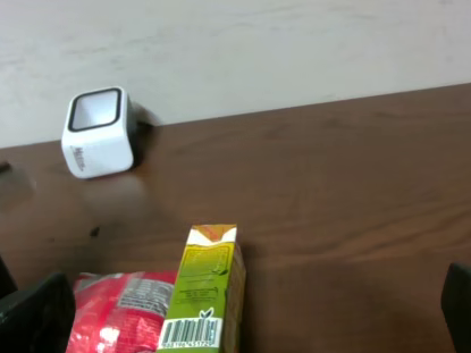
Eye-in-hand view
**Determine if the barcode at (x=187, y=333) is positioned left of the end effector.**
yes

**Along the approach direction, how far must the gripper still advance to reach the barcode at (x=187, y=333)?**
8.3 centimeters

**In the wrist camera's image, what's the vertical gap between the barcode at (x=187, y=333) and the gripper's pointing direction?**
down: 10.7 centimeters

